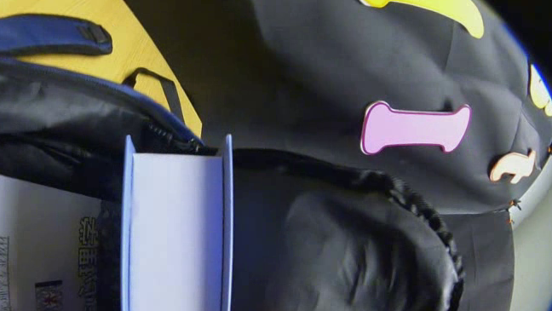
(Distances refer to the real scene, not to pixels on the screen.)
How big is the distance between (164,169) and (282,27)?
0.35 meters

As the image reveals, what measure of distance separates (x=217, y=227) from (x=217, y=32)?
1.254 ft

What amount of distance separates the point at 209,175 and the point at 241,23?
35.2 cm

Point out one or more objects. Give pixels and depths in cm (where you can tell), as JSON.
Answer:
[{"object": "white book", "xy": [36, 270]}, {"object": "thick book", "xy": [176, 262], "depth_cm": 8.3}]

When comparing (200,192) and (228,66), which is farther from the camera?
(228,66)

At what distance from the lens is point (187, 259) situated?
85mm

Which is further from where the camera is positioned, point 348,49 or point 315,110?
point 315,110

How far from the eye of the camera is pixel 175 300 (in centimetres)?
7.8

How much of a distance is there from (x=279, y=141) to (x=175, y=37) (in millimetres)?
347

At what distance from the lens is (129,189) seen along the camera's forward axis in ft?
0.28

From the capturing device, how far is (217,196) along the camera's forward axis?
0.10 metres

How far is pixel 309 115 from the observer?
0.55m

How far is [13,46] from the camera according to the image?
4.65 inches

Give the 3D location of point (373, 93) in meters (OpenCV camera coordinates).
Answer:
(0.184, -0.132, 0.459)

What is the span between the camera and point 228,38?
1.274ft

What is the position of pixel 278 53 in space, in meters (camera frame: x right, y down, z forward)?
(0.017, -0.186, 0.410)

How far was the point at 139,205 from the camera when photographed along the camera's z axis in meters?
0.09
